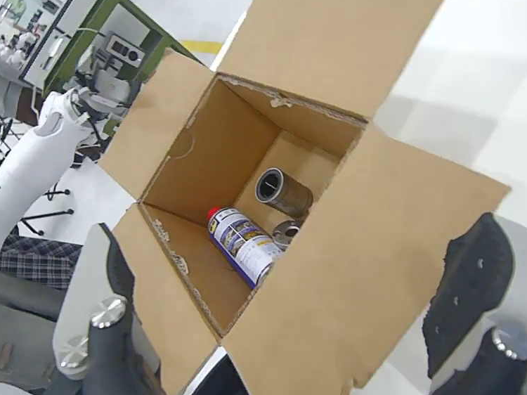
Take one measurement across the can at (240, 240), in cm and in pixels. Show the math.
Actual size ≈ 6.1 cm
Edges: (227, 258), (253, 223)
Apparent size = √((253 − 227)² + (258 − 223)²) = 44 px
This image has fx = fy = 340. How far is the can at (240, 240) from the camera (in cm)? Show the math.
Depth = focal length × actual size ÷ apparent size = 340 × 6.1 ÷ 44 = 47.1 cm
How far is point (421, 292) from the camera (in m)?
0.197
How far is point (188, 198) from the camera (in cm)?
55.0
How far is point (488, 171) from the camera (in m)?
0.354
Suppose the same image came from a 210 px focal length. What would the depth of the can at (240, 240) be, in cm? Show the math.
Depth = focal length × actual size ÷ apparent size = 210 × 6.1 ÷ 44 = 29.1 cm
